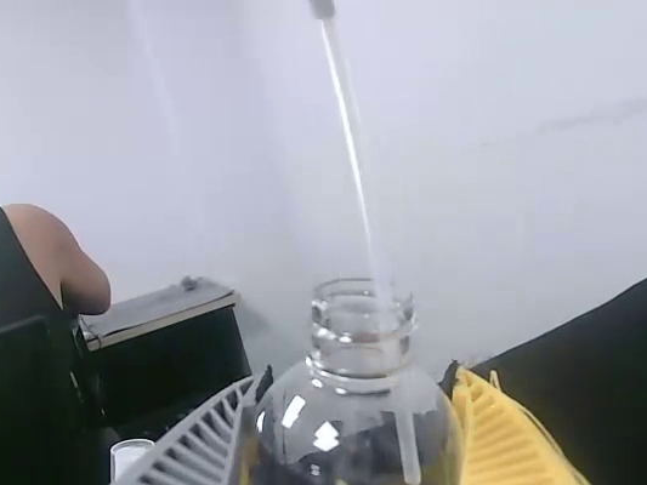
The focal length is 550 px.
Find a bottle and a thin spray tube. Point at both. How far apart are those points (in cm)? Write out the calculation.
Bottle: pixel (353, 449), depth ≈ 10.7 cm
Thin spray tube: pixel (404, 443), depth ≈ 10.6 cm
Offset across the image ≈ 1.0 cm
Depth offset = 10.7 - 10.6 = 0.1 cm
Distance = √(offset across the image² + depth offset²) = √(1.0² + 0.1²) = 1.0 cm
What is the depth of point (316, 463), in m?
0.108
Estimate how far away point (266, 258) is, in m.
1.436
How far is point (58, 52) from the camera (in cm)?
127.1
